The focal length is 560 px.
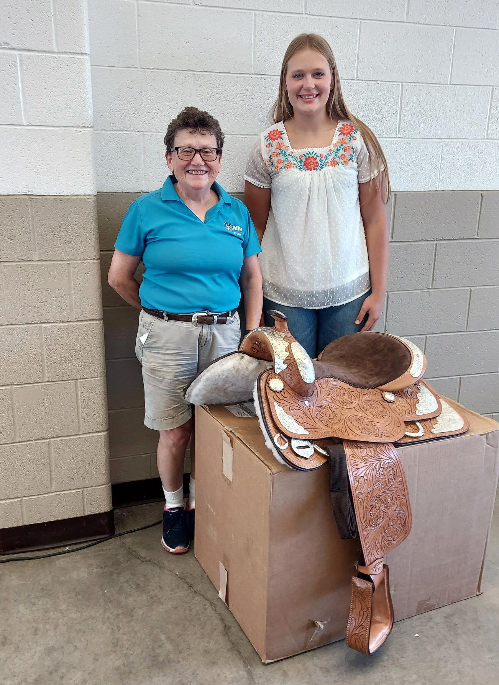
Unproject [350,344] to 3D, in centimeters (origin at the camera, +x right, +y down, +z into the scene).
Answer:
(34, 1, 185)

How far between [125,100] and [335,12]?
87 cm

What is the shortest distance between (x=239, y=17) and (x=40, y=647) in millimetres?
2197

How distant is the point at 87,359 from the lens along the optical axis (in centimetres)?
197

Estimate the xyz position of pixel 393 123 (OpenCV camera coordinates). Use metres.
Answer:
(0.60, -0.91, 2.31)

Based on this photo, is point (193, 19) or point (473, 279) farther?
point (473, 279)

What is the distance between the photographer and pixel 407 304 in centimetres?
254

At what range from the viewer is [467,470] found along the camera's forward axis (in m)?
1.67

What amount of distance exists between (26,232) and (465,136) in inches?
73.6

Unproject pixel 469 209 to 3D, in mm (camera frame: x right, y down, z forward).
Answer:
(997, -605, 2521)

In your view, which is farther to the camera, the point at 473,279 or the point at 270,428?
the point at 473,279

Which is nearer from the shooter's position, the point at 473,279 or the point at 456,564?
the point at 456,564

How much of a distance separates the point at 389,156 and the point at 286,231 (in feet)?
2.18

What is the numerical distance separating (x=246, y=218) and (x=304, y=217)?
8.5 inches

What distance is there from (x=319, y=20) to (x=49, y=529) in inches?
85.9

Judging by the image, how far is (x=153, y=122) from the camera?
6.72 ft

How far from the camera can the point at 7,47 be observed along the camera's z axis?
65.8 inches

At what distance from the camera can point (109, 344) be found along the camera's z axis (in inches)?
87.0

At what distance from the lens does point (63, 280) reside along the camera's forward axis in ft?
6.15

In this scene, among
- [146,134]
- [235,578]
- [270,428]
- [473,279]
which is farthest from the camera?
[473,279]

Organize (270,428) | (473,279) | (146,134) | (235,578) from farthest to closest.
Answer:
(473,279)
(146,134)
(235,578)
(270,428)

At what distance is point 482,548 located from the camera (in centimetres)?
178

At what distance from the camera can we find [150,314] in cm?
190
